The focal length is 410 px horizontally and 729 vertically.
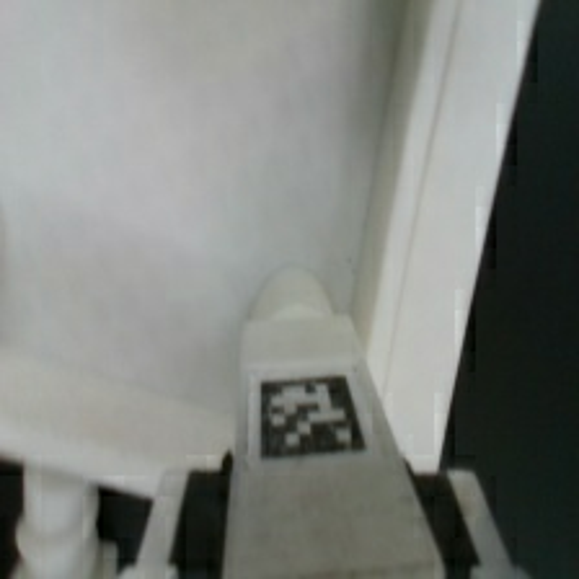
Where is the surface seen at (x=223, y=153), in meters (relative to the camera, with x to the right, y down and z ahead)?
(-0.023, -0.024, 0.134)

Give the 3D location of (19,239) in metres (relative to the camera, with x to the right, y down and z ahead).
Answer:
(-0.090, -0.008, 0.134)

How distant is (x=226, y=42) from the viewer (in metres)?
0.129

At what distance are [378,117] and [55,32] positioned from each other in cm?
10.2

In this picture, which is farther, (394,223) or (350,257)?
(350,257)

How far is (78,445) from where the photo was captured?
119 millimetres

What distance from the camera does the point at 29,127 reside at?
12.9 cm

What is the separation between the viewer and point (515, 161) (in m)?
0.142

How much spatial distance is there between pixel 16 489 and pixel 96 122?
0.274 feet

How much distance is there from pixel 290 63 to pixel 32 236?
3.55 inches

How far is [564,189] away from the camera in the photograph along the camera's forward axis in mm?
145

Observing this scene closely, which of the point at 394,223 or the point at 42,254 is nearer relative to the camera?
the point at 394,223

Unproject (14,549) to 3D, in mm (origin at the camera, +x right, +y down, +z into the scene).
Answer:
(-106, 56, 154)

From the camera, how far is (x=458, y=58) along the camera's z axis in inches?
4.30

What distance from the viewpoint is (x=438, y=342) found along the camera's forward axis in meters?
0.120

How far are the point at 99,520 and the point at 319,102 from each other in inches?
4.66

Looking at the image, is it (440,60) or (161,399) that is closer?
(440,60)

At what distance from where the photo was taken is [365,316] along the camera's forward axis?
12.5 centimetres

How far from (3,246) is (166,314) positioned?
0.174 feet

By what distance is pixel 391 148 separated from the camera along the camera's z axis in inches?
4.85

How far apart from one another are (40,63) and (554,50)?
0.547 ft
